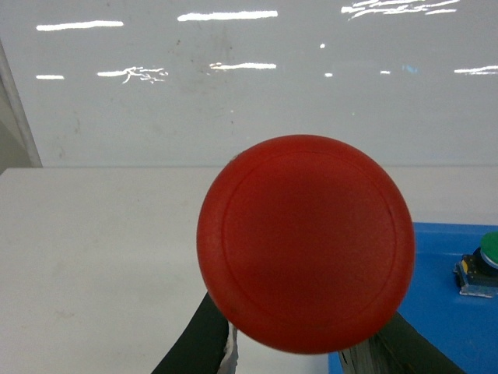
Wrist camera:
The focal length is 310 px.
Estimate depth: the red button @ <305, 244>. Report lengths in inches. Approx. 2.4 inches.
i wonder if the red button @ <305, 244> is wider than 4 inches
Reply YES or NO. NO.
